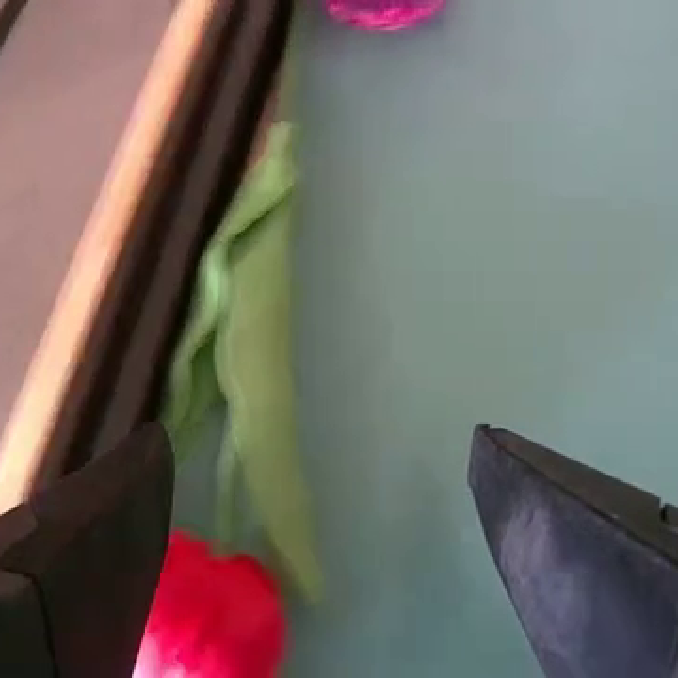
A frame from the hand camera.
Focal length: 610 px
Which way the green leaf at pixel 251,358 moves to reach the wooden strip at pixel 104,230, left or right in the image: left.
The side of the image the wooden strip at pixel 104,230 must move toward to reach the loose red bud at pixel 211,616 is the right.
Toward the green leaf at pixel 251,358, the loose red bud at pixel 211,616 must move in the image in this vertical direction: up.
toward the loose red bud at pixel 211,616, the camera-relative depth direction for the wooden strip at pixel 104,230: closer
